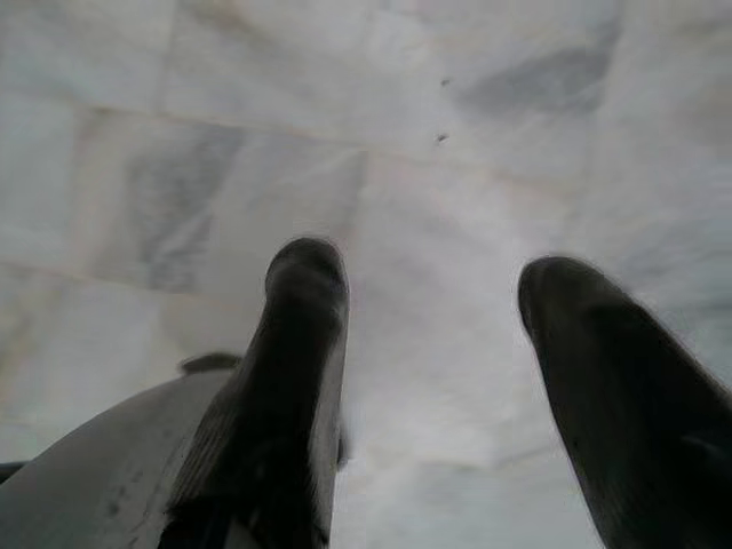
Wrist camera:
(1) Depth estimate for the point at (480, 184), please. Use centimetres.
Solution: 61.5
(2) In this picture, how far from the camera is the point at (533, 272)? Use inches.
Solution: 4.9
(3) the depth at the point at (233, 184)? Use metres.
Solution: 0.640
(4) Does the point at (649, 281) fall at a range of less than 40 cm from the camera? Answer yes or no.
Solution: No
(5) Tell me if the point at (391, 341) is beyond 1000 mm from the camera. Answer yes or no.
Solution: No
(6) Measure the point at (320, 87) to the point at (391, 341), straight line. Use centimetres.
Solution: 35.8
